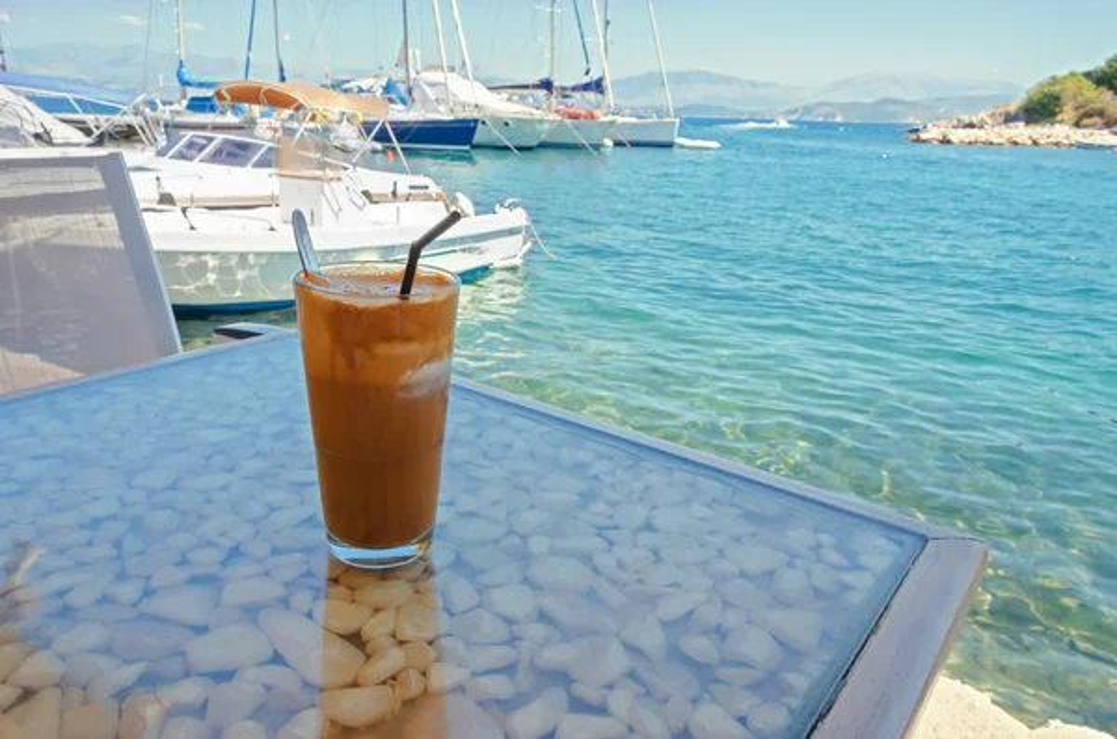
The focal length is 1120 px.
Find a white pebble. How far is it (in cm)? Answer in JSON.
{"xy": [561, 574], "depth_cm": 56.7}
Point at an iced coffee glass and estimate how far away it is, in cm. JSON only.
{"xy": [376, 401], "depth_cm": 55.0}
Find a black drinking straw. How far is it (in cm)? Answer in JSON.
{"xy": [423, 246], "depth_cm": 53.7}
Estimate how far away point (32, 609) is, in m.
0.54
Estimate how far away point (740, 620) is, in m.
0.55
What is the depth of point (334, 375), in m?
0.55
